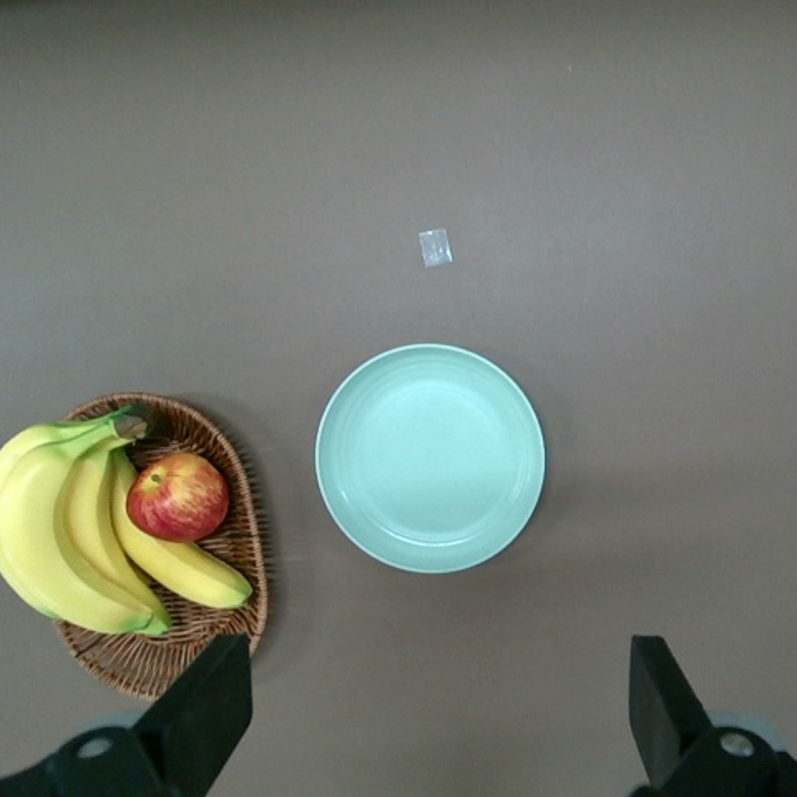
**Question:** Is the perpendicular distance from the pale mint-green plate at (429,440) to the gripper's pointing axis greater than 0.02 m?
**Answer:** yes

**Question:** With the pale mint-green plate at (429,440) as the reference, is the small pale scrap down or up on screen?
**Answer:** up

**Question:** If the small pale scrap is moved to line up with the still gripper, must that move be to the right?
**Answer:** yes

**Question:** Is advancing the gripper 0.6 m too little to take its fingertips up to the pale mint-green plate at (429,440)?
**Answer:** no

